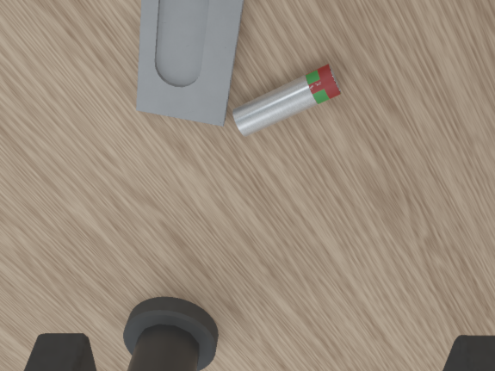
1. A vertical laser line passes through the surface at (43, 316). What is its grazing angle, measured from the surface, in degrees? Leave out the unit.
90
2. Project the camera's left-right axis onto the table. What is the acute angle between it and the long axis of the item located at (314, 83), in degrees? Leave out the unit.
28
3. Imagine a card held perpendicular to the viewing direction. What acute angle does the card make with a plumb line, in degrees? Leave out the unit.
58
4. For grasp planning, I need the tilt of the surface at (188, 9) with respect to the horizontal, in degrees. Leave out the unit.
0
